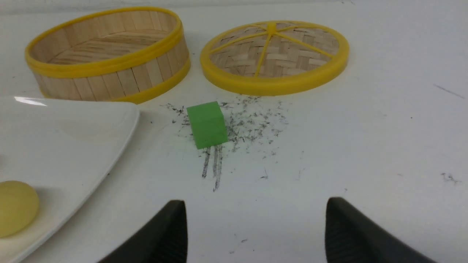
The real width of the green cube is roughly 3 cm.
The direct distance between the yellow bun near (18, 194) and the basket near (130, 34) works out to 38 cm.
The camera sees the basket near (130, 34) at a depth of 58 cm.
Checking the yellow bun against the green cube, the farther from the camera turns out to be the green cube.
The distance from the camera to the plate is 39 cm.
